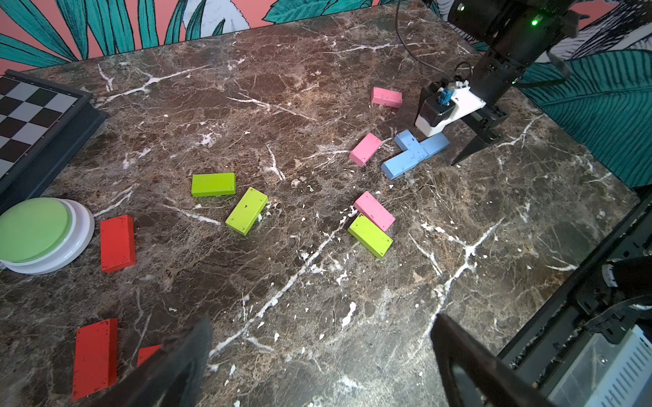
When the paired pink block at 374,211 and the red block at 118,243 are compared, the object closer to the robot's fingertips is the paired pink block.
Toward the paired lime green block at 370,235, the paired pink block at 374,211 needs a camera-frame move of 0.009 metres to the left, 0.032 metres down and 0.019 metres back.
